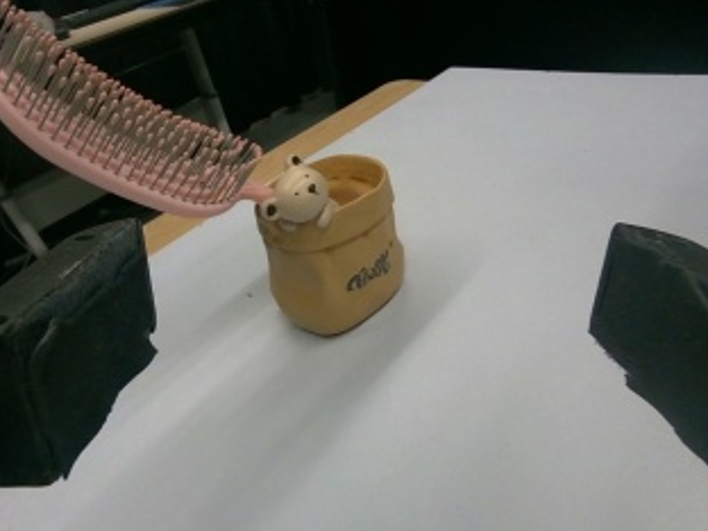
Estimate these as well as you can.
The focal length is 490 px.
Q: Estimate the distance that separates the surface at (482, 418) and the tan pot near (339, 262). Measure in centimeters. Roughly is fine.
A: 10cm.
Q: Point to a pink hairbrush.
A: (103, 128)
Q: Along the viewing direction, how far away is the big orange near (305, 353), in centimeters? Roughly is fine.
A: I don't see a big orange.
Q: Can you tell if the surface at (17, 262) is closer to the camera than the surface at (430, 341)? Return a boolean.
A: False
